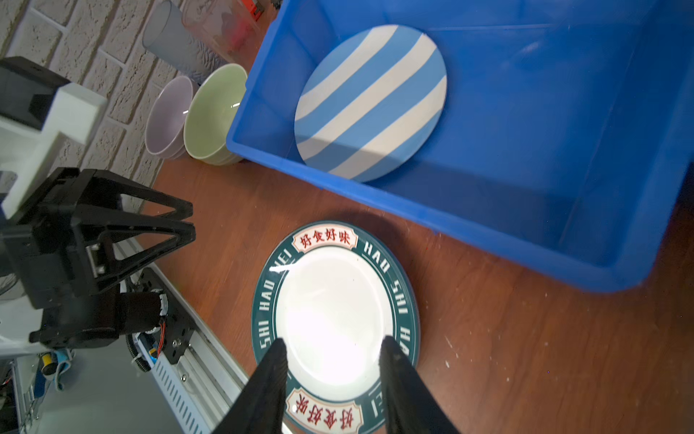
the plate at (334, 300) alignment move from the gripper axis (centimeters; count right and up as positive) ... [0.5, -13.2]
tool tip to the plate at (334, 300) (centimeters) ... 20.2
